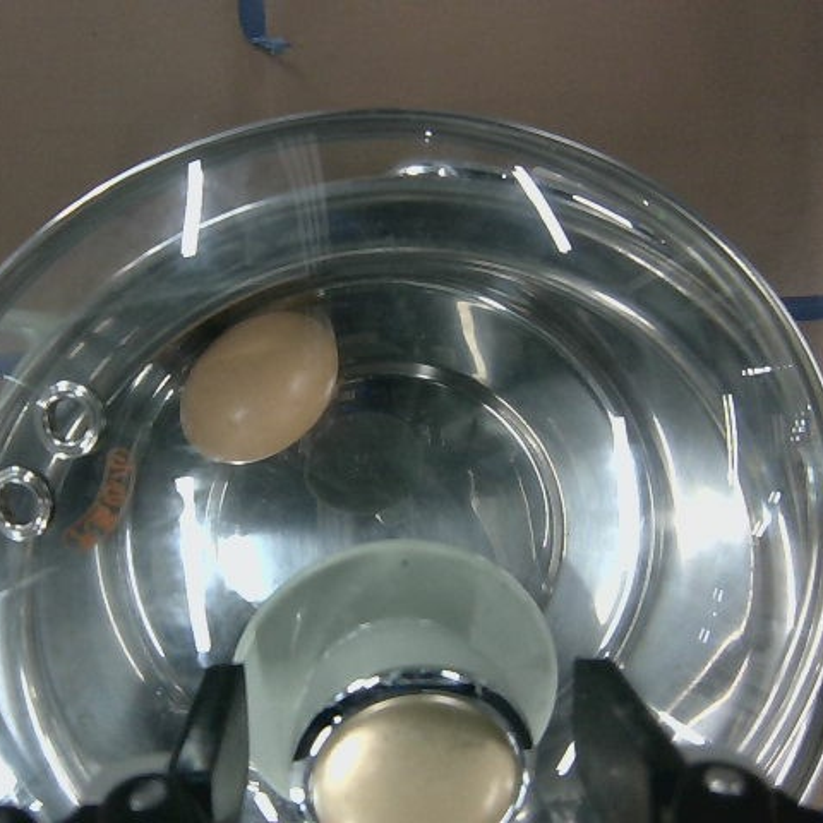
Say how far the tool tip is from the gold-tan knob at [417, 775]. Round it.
0.02 m
